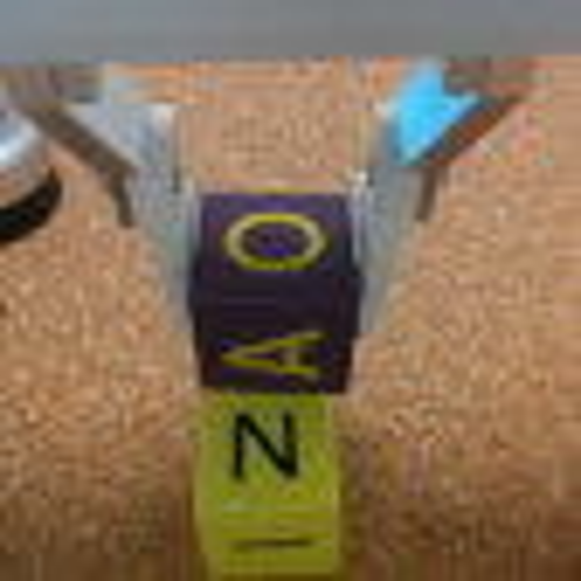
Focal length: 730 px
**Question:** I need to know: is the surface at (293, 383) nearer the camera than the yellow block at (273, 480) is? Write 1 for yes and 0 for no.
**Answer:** 0

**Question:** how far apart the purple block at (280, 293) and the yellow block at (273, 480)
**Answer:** ~0.045 metres

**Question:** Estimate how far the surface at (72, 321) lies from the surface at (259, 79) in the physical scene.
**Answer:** ~0.177 metres

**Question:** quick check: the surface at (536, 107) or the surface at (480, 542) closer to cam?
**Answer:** the surface at (480, 542)

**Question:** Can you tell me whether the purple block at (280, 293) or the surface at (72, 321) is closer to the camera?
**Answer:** the purple block at (280, 293)

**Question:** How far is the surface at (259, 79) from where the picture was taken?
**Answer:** ~0.373 metres

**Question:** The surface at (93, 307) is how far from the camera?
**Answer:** ~0.261 metres

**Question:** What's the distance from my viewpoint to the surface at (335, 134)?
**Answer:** ~0.337 metres

